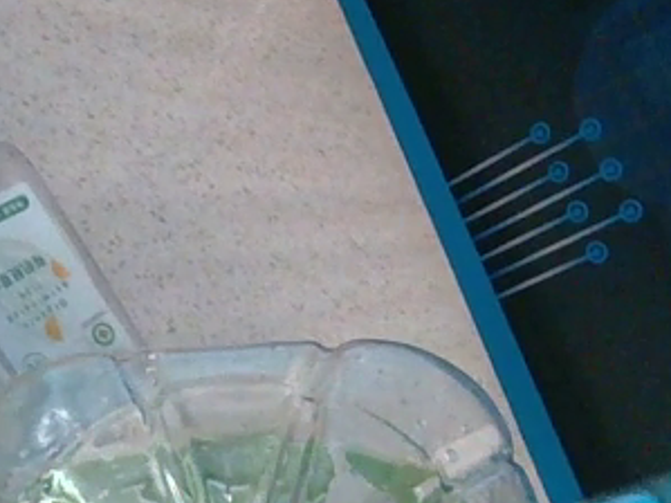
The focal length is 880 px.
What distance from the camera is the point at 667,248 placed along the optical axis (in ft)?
2.263

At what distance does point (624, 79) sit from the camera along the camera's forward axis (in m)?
0.700

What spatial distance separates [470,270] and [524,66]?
0.178 meters

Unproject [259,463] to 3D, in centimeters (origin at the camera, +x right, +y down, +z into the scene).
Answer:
(-0.8, 2.1, 8.6)

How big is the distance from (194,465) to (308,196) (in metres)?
0.545

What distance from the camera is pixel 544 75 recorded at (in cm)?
74.0

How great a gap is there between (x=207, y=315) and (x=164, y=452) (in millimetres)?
424

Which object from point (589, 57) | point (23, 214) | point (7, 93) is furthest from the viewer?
point (589, 57)

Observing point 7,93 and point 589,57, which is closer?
point 7,93

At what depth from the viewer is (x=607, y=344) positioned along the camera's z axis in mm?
721

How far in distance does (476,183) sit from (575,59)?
13.2 centimetres

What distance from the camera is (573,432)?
0.742m

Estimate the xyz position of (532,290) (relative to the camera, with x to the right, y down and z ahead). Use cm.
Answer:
(16.5, 3.3, 75.7)

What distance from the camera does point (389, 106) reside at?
78.3cm

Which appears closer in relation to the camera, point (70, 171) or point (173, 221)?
point (70, 171)

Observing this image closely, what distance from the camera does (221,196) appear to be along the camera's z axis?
557 mm

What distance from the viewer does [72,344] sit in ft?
1.207

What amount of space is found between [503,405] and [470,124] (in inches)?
9.76

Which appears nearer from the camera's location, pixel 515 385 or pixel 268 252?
pixel 268 252

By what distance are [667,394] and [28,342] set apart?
0.519 meters

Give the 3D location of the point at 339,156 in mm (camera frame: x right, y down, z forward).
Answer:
(2, -73, 677)

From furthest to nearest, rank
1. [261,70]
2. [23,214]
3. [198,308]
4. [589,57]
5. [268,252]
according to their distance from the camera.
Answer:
[589,57] → [261,70] → [268,252] → [198,308] → [23,214]

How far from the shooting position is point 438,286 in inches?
27.57
